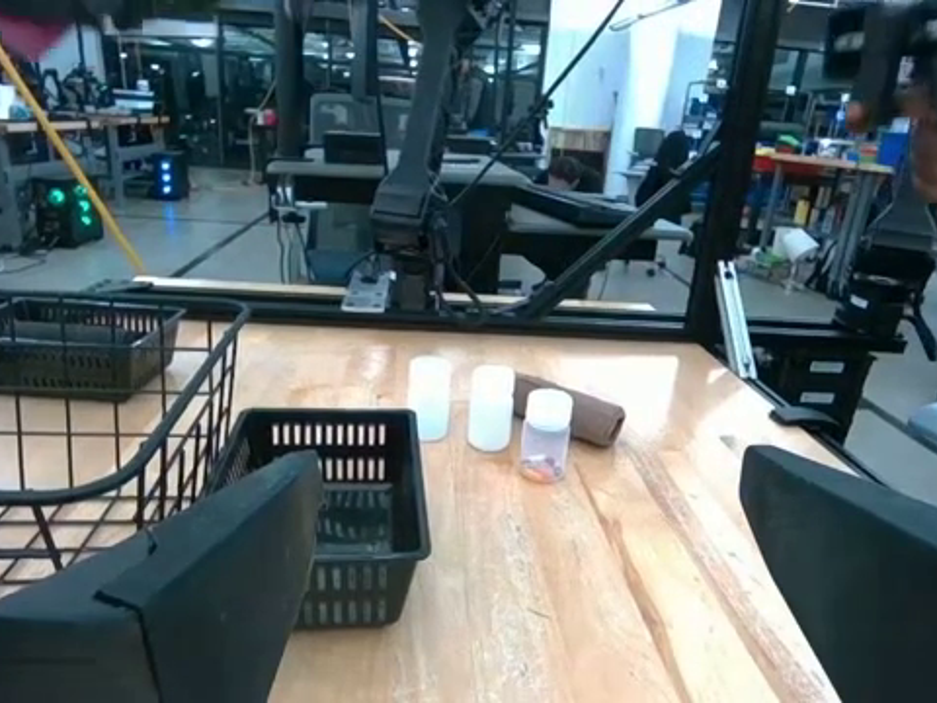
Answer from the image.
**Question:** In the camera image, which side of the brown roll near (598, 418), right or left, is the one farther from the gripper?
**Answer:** Right

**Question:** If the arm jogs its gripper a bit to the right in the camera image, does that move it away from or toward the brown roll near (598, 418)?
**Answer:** Toward

